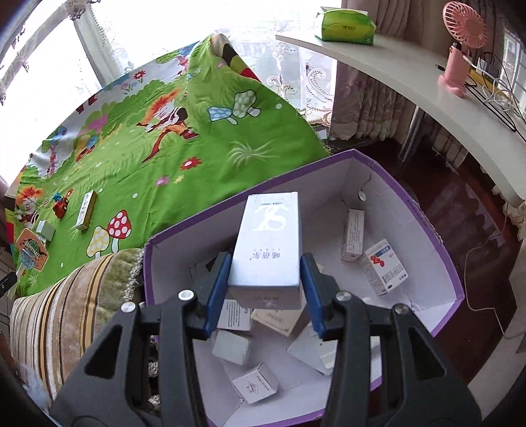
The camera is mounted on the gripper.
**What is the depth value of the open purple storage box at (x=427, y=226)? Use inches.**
I'd say 7in.

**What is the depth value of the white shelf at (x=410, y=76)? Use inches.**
I'd say 8in.

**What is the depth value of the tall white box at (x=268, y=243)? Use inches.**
I'd say 5in.

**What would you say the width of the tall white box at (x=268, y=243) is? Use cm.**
4cm

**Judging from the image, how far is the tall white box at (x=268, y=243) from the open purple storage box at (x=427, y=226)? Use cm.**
Roughly 19cm.

